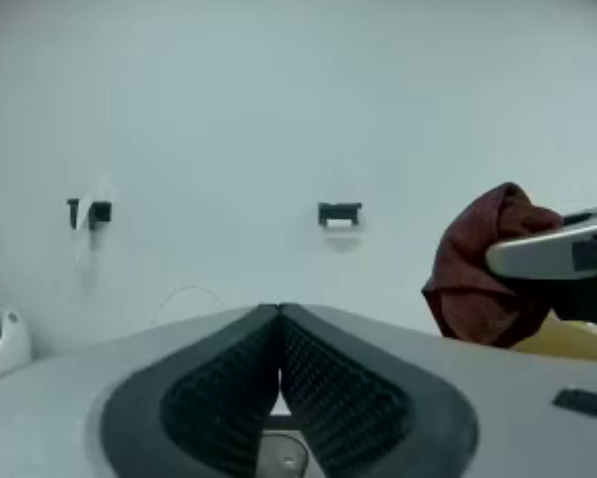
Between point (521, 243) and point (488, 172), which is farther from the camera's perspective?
point (488, 172)

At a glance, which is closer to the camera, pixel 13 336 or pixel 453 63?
pixel 13 336

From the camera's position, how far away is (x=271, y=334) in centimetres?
11.0

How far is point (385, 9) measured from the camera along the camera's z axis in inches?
48.12

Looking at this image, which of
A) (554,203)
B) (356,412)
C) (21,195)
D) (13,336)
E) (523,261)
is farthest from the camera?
(554,203)

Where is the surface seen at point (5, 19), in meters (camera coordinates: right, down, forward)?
(-1.766, -1.189, 1.089)

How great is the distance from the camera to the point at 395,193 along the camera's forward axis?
1.362m

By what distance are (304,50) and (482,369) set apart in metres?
1.451

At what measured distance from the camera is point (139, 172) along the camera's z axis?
4.214 feet

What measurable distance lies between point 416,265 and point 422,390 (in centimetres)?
144.4

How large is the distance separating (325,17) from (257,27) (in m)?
0.332

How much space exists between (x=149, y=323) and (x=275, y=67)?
1.321 meters

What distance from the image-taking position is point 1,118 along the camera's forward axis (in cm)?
119.2

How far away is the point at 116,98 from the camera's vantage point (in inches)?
48.05

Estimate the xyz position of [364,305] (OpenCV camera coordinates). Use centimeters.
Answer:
(29.4, 30.0, 143.4)

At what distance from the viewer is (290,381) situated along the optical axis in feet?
0.376

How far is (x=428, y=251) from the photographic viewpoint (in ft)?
4.635

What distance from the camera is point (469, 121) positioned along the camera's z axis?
132.9 centimetres

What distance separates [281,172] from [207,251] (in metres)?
0.474

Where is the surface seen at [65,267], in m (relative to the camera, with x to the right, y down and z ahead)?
(-1.130, 0.199, 1.340)

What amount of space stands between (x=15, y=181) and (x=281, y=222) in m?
1.408

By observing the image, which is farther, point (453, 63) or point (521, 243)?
point (453, 63)

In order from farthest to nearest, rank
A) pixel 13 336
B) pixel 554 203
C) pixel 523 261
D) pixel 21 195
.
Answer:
pixel 554 203, pixel 21 195, pixel 13 336, pixel 523 261
